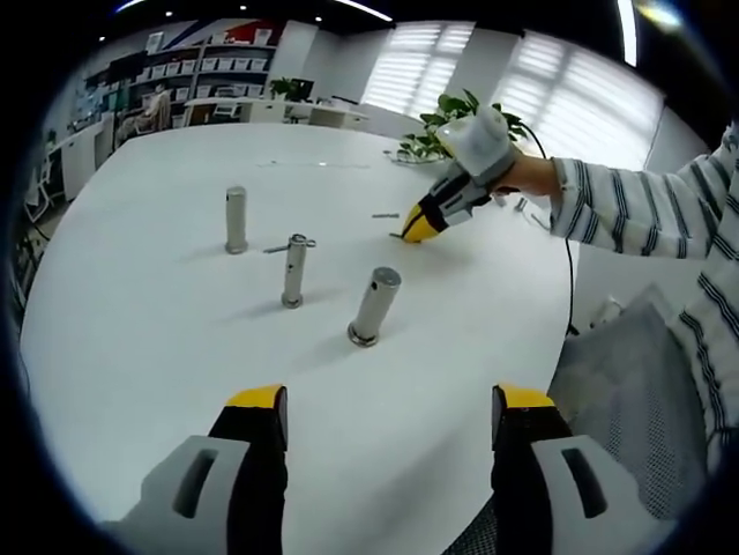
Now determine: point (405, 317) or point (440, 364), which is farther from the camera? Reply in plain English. Ranking point (405, 317) and point (440, 364) by depth, the farther comes out as point (405, 317).
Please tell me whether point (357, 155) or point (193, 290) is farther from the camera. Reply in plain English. Seen from the camera, of point (357, 155) and point (193, 290) the further one is point (357, 155).
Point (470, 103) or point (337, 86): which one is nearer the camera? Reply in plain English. Of the two, point (470, 103) and point (337, 86), the one nearest the camera is point (470, 103).
